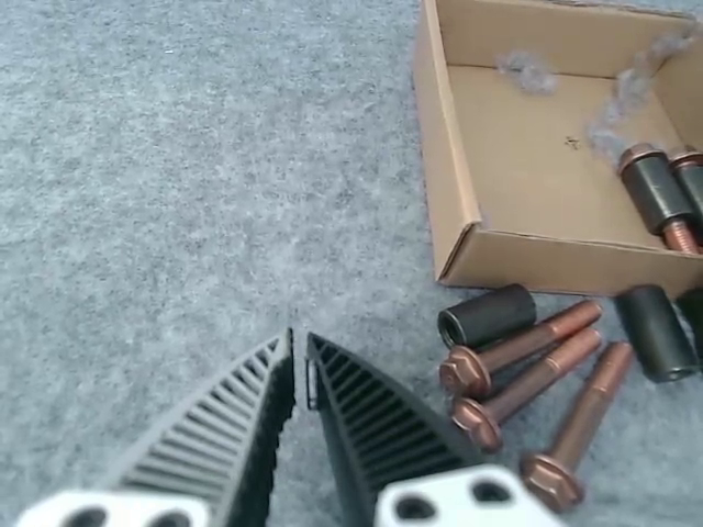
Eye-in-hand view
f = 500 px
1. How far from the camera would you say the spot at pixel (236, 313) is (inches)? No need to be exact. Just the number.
7
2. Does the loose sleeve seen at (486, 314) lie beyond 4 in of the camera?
yep
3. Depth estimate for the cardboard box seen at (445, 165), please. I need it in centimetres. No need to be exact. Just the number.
18
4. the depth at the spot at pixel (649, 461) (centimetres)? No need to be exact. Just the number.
17
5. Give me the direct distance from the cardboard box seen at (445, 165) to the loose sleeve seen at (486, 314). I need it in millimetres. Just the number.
57
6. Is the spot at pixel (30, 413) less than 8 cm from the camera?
nope
